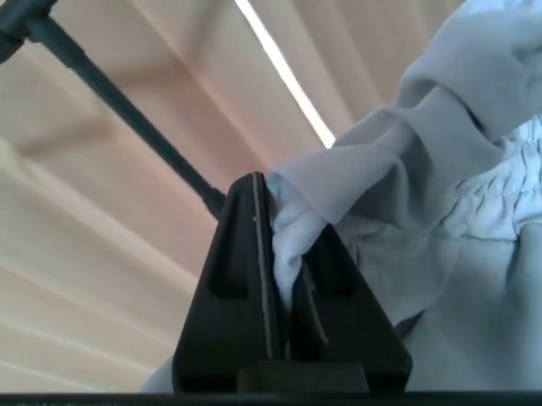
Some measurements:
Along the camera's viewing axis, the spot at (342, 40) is 21.8in out.
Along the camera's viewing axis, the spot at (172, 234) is 29.8in out.
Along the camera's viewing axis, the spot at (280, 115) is 24.5in out.
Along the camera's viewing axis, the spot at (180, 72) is 22.0in out.
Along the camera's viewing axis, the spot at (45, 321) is 32.7in out.
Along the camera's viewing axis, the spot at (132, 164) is 24.8in out.
